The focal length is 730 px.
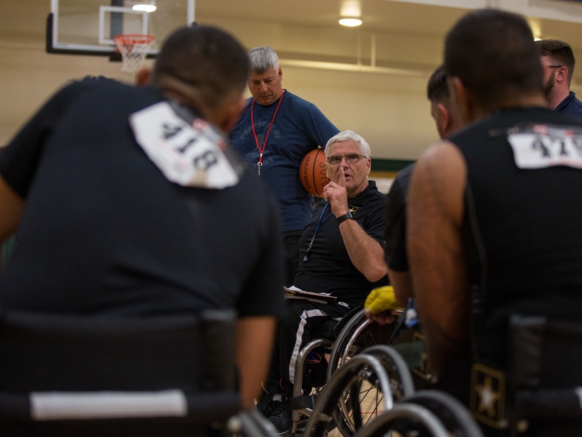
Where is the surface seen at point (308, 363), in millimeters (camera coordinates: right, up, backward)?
(74, -636, -3177)

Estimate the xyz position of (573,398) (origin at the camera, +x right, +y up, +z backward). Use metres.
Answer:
(0.49, -0.31, -1.27)

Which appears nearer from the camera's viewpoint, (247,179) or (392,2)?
(247,179)

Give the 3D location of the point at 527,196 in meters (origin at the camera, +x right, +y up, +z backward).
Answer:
(0.44, 0.04, -1.35)

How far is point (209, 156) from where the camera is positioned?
4.06ft

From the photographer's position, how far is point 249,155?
402 cm

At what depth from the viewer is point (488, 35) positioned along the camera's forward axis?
1.45 metres

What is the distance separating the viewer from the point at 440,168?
1377mm

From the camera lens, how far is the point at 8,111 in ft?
24.5

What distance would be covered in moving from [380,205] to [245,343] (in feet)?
6.94

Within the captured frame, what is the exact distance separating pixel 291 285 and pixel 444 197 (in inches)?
100

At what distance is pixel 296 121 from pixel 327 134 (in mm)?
190

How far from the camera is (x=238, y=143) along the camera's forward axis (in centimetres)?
408

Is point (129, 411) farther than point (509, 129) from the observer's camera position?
No

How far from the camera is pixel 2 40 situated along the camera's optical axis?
23.7 ft

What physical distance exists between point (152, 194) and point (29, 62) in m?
6.95

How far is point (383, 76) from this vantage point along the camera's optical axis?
29.4ft

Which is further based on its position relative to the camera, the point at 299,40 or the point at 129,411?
the point at 299,40

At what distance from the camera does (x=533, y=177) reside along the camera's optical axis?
1356 millimetres

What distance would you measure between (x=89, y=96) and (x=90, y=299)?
368 mm

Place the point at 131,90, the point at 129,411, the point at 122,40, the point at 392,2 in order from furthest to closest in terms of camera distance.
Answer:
1. the point at 392,2
2. the point at 122,40
3. the point at 131,90
4. the point at 129,411

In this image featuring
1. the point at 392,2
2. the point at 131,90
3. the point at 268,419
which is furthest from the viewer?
the point at 392,2

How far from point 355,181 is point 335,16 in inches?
188
